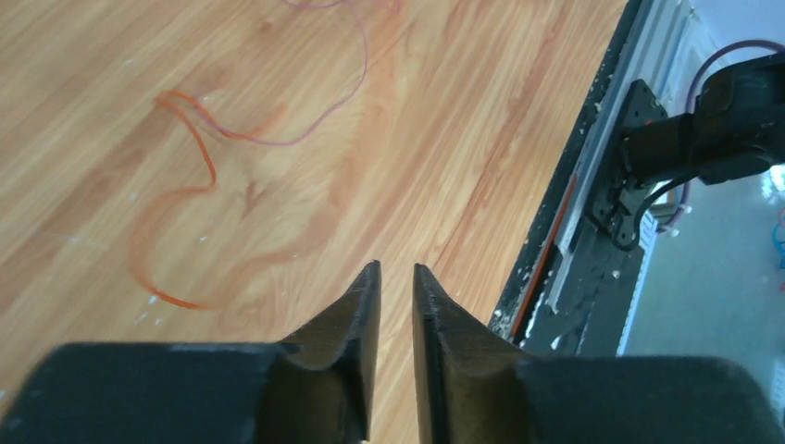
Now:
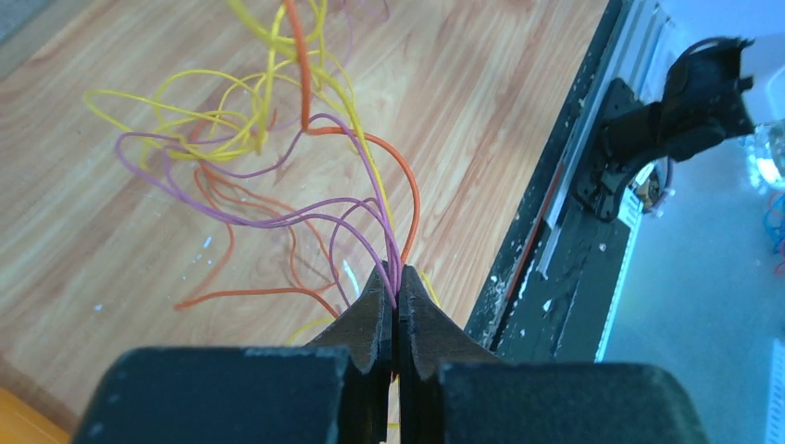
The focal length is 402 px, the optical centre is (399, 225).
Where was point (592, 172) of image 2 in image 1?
[610, 189]
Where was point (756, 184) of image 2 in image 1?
[768, 195]
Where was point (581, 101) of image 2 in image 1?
[598, 104]
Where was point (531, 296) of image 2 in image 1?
[539, 333]
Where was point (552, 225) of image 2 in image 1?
[564, 251]
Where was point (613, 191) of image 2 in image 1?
[631, 212]
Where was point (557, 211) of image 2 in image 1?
[570, 234]
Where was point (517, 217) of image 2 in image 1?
[526, 241]
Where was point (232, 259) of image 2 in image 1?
[188, 316]
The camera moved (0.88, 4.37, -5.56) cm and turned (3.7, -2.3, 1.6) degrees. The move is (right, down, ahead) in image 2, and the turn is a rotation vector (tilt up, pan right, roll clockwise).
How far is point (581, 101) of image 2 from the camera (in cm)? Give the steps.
In image 1: (598, 104)
Lens distortion: small
Without the rotation = (598, 104) rotated by (-3.7, 2.3, -1.6) degrees = (612, 124)
Parallax in x = 612 - 581 = 31 px
Pixels from centre = 612 - 399 = 213 px
Depth = (focal length * move right - pixels from centre * move ahead) / parallax = (402 * 0.88 - 213 * (-5.56)) / 31 = (353.76 - (-1184.28)) / 31 = 1538.04 / 31 = 49.6 cm
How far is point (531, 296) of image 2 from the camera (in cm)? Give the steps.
In image 1: (539, 333)
Lens distortion: small
Without the rotation = (539, 333) rotated by (-3.7, 2.3, -1.6) degrees = (564, 359)
Parallax in y = 359 - 296 = 63 px
Pixels from centre = 359 - 225 = 134 px
Depth = (focal length * move down - pixels from centre * move ahead) / parallax = (402 * 4.37 - 134 * (-5.56)) / 63 = (1756.74 - (-745.04)) / 63 = 2501.78 / 63 = 39.7 cm
